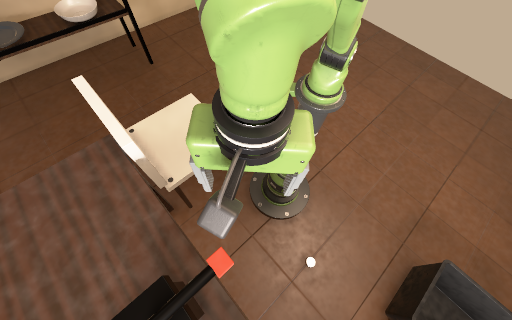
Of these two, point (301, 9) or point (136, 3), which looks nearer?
point (301, 9)

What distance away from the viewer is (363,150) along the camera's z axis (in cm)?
173.4

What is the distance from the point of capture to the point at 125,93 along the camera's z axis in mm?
1882

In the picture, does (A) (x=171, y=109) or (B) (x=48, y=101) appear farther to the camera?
(B) (x=48, y=101)

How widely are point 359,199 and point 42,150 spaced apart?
2.334 m

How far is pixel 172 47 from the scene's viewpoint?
2208mm

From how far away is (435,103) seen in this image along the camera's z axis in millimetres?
2031

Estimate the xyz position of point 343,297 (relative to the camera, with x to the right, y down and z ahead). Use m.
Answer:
(0.506, 0.795, 1.243)

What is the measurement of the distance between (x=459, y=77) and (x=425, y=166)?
130.8cm

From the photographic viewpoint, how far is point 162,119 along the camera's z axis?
120.1 cm

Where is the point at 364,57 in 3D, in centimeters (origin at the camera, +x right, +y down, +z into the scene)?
(116.1, -109.7, 230.1)

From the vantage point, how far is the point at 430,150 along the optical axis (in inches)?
69.69

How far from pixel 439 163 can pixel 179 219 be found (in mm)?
2019

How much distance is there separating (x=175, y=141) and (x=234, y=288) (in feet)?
2.933

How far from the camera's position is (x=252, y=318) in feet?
3.848

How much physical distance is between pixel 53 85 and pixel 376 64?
307.9cm

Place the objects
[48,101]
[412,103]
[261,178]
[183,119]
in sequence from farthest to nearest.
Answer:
1. [412,103]
2. [48,101]
3. [261,178]
4. [183,119]

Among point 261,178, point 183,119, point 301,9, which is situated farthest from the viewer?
point 261,178

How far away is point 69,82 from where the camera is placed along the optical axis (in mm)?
1907

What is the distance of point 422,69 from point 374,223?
1.856 metres

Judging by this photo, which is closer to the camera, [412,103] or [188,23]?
[412,103]

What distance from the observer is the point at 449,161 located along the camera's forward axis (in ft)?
5.672

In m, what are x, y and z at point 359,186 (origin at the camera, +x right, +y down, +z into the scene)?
(0.761, 0.195, 1.581)
